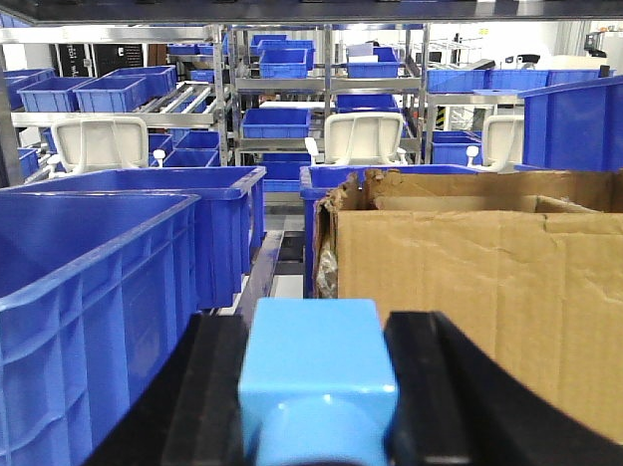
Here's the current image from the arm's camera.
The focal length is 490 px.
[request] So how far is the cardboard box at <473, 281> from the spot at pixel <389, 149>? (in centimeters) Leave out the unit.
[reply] 226.1
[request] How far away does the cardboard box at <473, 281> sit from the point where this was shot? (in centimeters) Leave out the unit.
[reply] 33.2
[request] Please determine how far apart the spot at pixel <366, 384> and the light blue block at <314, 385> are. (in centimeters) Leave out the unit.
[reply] 0.9
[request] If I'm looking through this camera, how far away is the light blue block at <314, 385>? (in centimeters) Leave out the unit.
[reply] 8.8
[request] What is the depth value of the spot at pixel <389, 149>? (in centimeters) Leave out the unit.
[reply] 252.7
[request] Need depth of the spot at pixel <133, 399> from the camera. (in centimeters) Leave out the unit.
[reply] 41.0
